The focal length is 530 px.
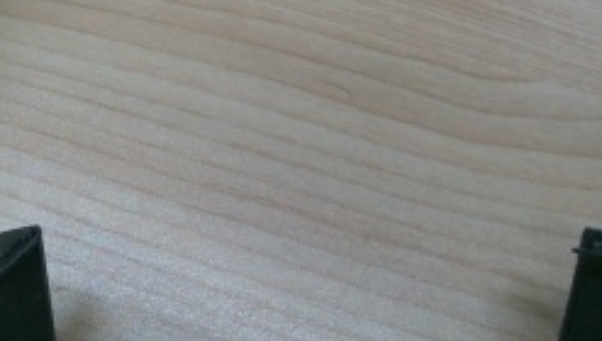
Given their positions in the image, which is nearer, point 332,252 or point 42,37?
point 332,252

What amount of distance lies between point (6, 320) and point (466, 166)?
3.65 inches

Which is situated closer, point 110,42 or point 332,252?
point 332,252

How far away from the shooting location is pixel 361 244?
10.6 centimetres

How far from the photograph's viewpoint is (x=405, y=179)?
11.4 centimetres

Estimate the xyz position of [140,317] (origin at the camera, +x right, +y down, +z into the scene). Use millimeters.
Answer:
(-30, 28, 95)

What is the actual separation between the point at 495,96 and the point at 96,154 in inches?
3.60

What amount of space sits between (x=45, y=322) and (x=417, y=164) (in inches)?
3.13

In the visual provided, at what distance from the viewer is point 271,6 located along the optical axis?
0.454 feet

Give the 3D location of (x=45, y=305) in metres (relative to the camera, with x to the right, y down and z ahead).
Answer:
(-0.040, 0.021, 0.078)

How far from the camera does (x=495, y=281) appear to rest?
4.09 inches

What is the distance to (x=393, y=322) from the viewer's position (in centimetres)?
9.8

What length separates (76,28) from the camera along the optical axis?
131mm

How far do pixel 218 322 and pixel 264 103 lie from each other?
2.03 inches

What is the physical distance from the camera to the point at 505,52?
135 millimetres

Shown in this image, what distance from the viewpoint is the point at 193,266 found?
0.101 m

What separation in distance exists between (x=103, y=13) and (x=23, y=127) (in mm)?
38

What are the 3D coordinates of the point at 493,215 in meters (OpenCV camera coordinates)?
(0.039, 0.009, 0.111)

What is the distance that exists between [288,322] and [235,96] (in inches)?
2.12

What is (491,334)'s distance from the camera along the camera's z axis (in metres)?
0.098

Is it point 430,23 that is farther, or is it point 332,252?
point 430,23
